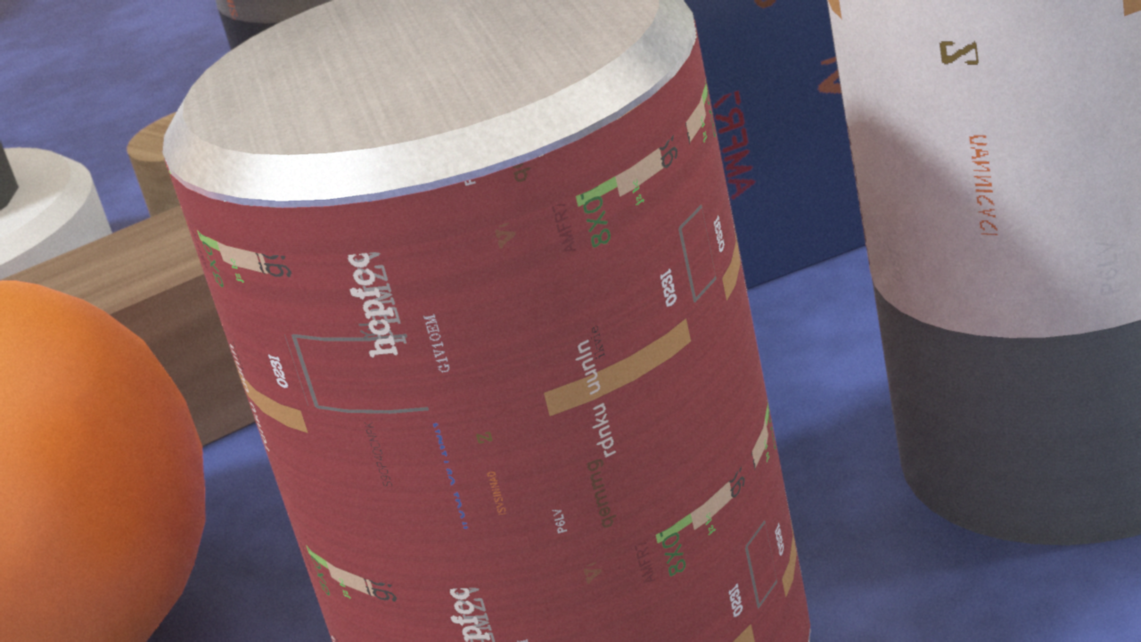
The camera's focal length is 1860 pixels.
Prompt: Q: distance between the surface at (318, 138) and the surface at (504, 159)? Measure in centimeters.
Response: About 2.5 cm

Prompt: Estimate the distance that separates the surface at (588, 568) and the surface at (1070, 292). Measure in centimeters.
Response: About 8.9 cm

Prompt: So how far away from us is the surface at (588, 568) in this picture? Measure in centimeters.
Response: About 24.9 cm

Prompt: Say the depth of the surface at (1070, 292). Measure in centimeters.
Response: About 28.2 cm

Prompt: Is it the case that the surface at (862, 106) lies farther from the camera than the surface at (504, 159)? True or false?
Response: True

Prompt: Can you tell if the surface at (332, 165) is more than 38 cm away from the camera? True or false?
Response: False

Prompt: The surface at (435, 534): less than 10 cm from camera? True or false?
Response: False

